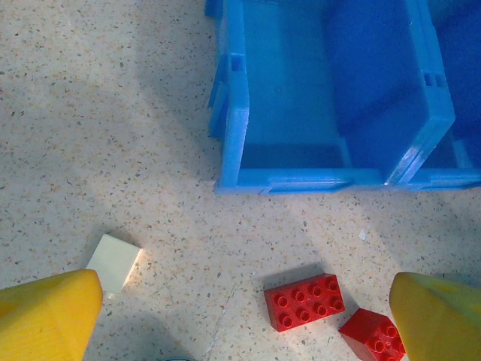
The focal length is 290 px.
After rotating the photo 90 degrees clockwise, is the smaller red brick located at <372, 335> higher or lower than the lone white brick located at <113, 262>? lower
Is the strip of image to the left of the smaller red brick located at <372, 335> wider than the strip to its right? yes
Suppose the flat red brick located at <304, 301> got nudged directly toward the lone white brick located at <113, 262>. Would it move to the left or right in the image? left
If the photo is cropped starting at the upper edge, would the smaller red brick located at <372, 335> be removed before the lone white brick located at <113, 262>? no
